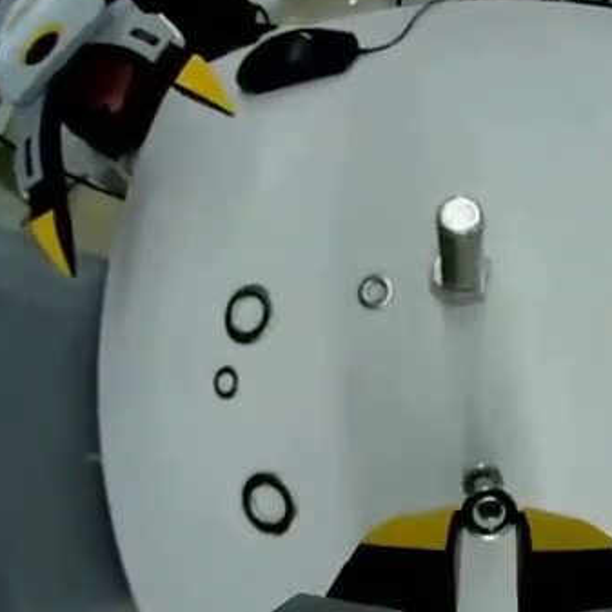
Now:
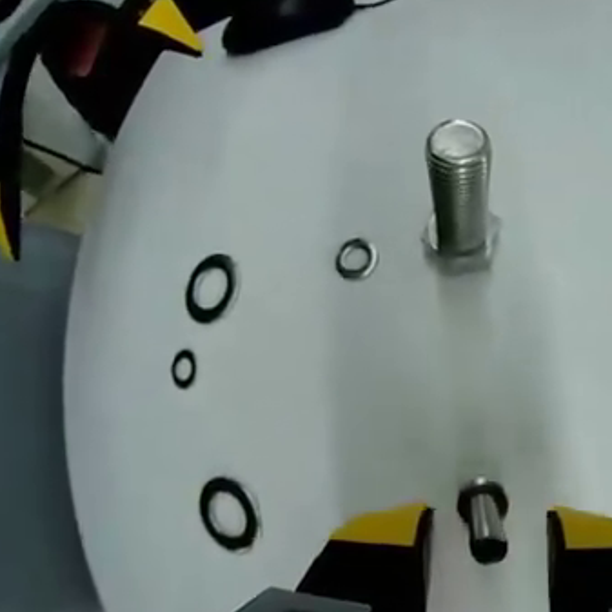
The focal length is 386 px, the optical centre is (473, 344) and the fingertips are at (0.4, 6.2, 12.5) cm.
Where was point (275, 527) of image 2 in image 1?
[308, 511]
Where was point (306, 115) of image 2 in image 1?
[321, 159]
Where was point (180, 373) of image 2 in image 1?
[222, 386]
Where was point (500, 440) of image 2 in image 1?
[495, 447]
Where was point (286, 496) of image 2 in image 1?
[320, 487]
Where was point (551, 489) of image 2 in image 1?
[535, 487]
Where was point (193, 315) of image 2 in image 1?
[232, 336]
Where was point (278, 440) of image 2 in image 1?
[313, 441]
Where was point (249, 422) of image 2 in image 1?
[287, 427]
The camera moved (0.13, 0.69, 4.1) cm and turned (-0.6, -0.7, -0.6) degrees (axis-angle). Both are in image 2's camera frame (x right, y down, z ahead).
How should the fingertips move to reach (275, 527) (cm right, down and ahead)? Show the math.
Same point in image 1: (308, 511)
Lens distortion: too large to triangulate
Depth ≈ 13.9 cm
Right of the camera ≈ -8.7 cm
Down from the camera ≈ 8.0 cm
From the fingertips = (right, down, depth) − fingertips = (-8.7, 8.0, 13.9) − (0.4, 6.2, 12.5) = (-9.1, 1.8, 1.4) cm
Between the fingers? no
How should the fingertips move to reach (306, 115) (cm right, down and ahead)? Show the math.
Same point in image 1: (321, 159)
Lens distortion: too large to triangulate
Depth ≈ 18.0 cm
Right of the camera ≈ -9.7 cm
Down from the camera ≈ -13.3 cm
From the fingertips = (right, down, depth) − fingertips = (-9.7, -13.3, 18.0) − (0.4, 6.2, 12.5) = (-10.1, -19.5, 5.5) cm
Between the fingers? no
